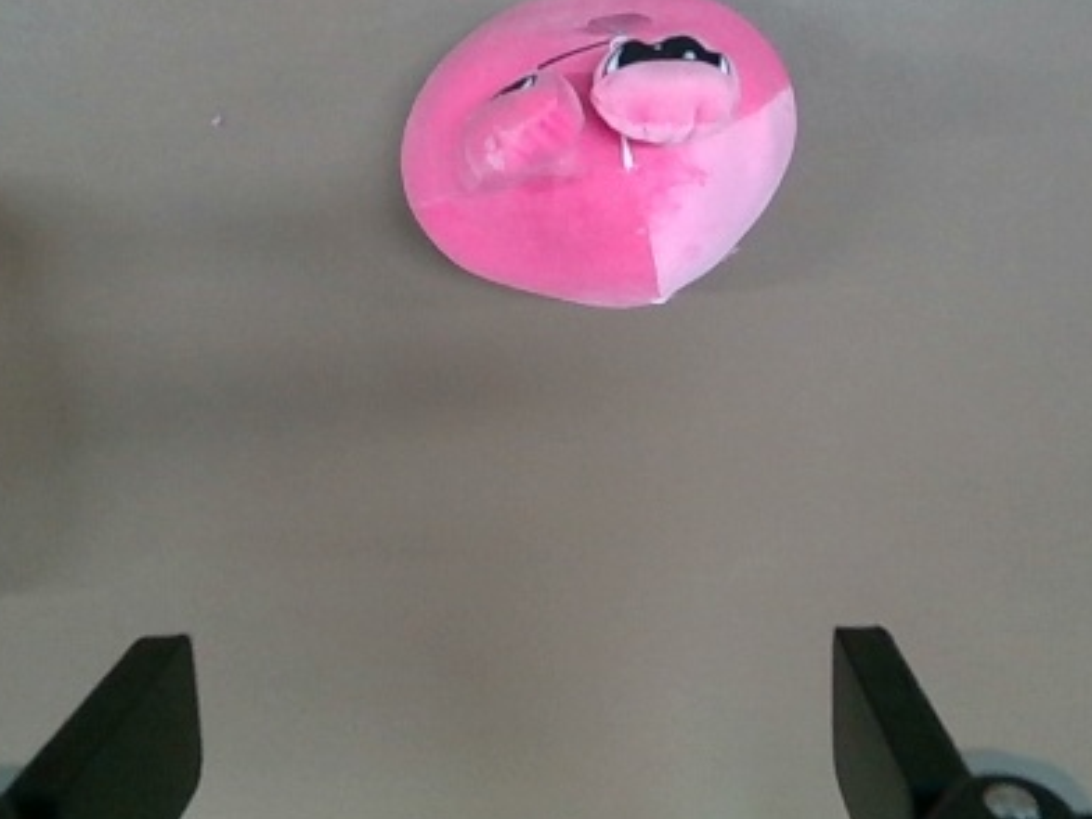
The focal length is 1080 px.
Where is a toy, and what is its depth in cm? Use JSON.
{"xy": [597, 143], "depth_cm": 43.3}
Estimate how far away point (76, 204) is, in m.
0.606
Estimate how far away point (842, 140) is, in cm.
58.3
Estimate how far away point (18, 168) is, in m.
0.602
